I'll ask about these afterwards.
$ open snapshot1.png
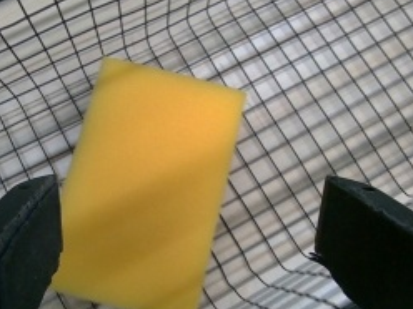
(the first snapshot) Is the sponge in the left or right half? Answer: left
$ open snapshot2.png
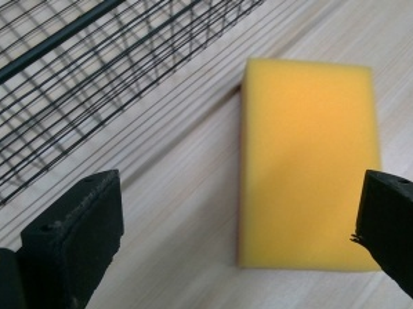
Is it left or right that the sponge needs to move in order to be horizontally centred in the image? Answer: left
